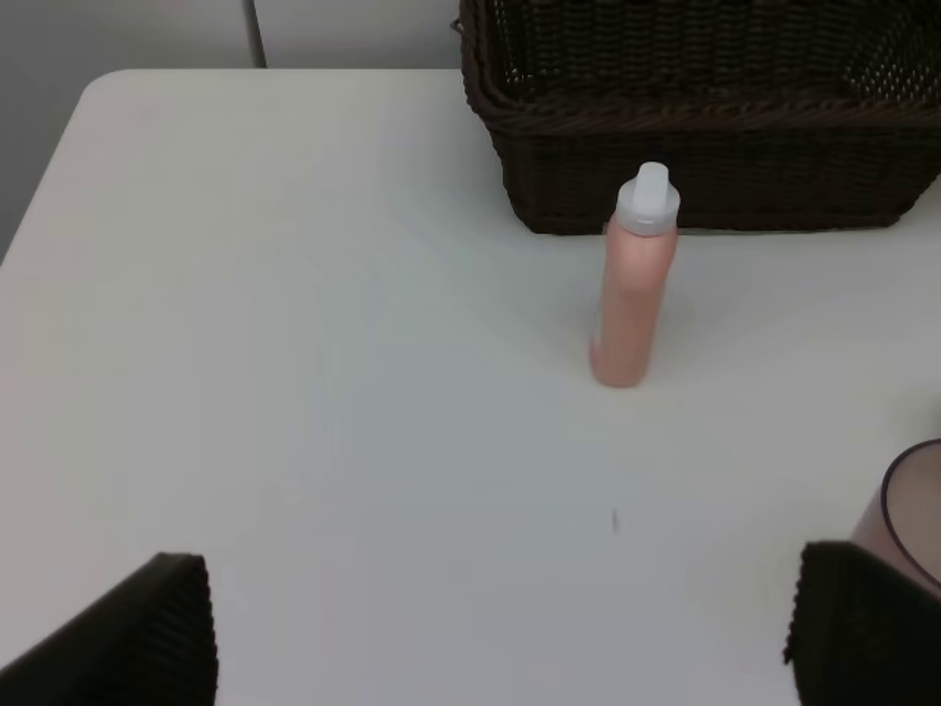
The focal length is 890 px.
Q1. What's the grasp width for the pink bottle? (in mm) A rough figure will do.
A1. I'd say 29mm.

